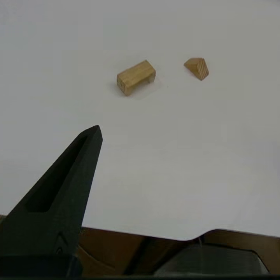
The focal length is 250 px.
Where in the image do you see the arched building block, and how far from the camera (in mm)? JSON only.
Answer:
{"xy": [135, 76], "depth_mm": 416}

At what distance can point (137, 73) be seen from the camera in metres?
0.418

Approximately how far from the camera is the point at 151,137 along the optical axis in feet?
1.359

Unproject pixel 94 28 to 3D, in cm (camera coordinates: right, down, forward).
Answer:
(-8.1, -20.5, 48.0)

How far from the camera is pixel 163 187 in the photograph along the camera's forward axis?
38.7cm

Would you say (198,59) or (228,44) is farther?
(228,44)

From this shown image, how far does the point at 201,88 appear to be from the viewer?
0.457 m

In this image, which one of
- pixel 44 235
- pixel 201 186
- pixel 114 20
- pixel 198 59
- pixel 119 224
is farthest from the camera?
pixel 114 20

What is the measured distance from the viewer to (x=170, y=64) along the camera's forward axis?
18.42 inches

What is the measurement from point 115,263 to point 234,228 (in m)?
0.747

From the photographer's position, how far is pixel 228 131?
43.0 centimetres

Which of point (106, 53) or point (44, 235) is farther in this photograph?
point (106, 53)

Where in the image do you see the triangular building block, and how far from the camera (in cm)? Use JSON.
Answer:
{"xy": [197, 68], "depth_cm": 45.4}

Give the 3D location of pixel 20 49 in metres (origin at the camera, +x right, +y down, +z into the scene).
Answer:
(-0.193, -0.149, 0.449)

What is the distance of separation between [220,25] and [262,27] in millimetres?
106

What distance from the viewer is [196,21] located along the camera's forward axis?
0.513 m

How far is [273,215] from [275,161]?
9.5 centimetres

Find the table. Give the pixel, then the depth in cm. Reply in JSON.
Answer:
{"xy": [177, 163], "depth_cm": 40.3}

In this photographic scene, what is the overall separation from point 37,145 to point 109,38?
23.0 cm

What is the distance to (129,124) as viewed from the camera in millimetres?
419
